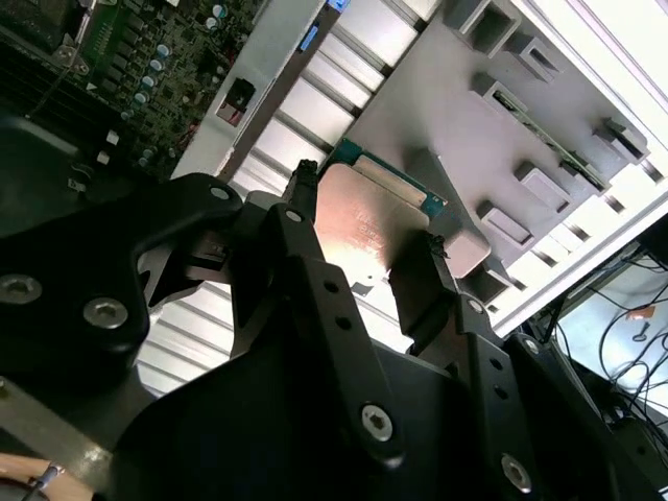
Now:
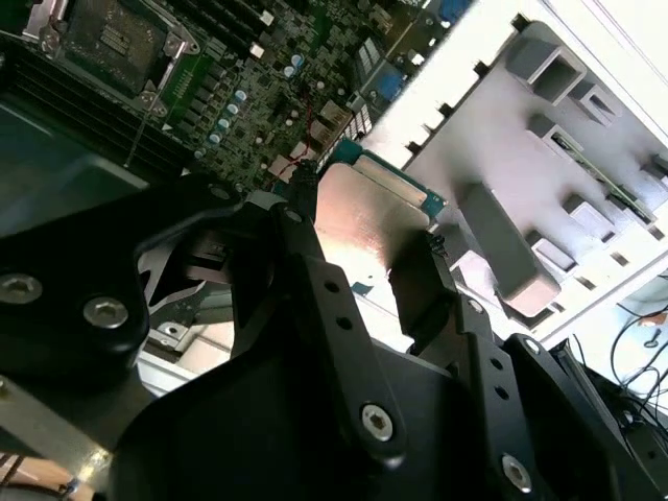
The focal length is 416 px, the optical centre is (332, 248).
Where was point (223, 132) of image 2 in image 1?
[150, 91]
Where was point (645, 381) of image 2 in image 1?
[634, 376]
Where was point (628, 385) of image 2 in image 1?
[618, 380]
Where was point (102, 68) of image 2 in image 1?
[16, 20]
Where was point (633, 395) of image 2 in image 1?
[622, 390]
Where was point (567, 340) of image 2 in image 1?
[549, 330]
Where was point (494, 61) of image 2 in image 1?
[431, 15]
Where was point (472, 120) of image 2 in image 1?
[415, 81]
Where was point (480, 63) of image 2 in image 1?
[419, 19]
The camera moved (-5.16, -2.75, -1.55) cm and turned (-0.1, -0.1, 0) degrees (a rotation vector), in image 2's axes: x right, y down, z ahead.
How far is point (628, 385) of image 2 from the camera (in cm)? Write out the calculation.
In image 1: (618, 380)
Lens distortion: small
With the camera's turn undone = (618, 380) rotated by (0.1, 0.1, 0) degrees = (619, 379)
Disparity in x = 619 - 628 = -9 px, too small to triangulate
Depth by eye ≈ 159.5 cm
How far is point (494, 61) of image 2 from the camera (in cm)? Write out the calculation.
In image 1: (431, 15)
Lens distortion: small
With the camera's turn undone = (431, 15) rotated by (0.1, 0.1, 0) degrees = (432, 14)
Disparity in x = 432 - 494 = -62 px
Pixels from centre = 432 - 332 = 100 px
Depth = (focal length · move right - pixels from centre · move ahead) / disparity = (416 · (-5.16) - 100 · (-1.55)) / (-62) = (-2146.56 - (-155)) / (-62) = -1991.56 / (-62) = 32.1 cm
